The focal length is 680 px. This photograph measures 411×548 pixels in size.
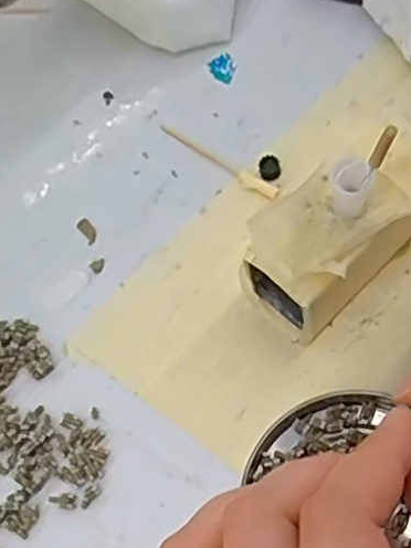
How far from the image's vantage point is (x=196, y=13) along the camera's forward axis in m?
0.326

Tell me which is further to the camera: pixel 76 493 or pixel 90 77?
pixel 90 77

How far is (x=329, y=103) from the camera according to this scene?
0.999ft

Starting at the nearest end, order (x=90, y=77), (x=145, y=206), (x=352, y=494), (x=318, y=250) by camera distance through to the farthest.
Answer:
1. (x=352, y=494)
2. (x=318, y=250)
3. (x=145, y=206)
4. (x=90, y=77)

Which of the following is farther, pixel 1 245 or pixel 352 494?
pixel 1 245

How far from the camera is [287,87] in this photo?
0.315 m

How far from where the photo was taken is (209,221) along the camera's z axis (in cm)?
28.7

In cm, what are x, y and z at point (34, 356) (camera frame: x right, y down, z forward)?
(-6.3, 3.2, 26.6)

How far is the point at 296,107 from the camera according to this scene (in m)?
0.310

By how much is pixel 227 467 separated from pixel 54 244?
0.382 ft

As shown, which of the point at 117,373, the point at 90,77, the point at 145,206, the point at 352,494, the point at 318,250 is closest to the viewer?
the point at 352,494

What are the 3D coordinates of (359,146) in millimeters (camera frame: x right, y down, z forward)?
(56, -44, 253)

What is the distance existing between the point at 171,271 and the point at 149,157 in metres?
0.053

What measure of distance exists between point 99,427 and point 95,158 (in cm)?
11.7

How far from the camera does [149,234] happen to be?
28.8 cm

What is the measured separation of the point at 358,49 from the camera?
315 mm

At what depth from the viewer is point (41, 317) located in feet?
0.911

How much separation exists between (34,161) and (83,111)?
3.0cm

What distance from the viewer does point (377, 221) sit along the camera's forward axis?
0.238 m

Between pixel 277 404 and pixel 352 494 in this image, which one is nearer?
pixel 352 494

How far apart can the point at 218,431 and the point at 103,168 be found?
0.125 meters

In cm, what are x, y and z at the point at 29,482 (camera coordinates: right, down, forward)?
(-6.3, 7.5, 24.4)

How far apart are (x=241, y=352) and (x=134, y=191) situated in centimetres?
8.4
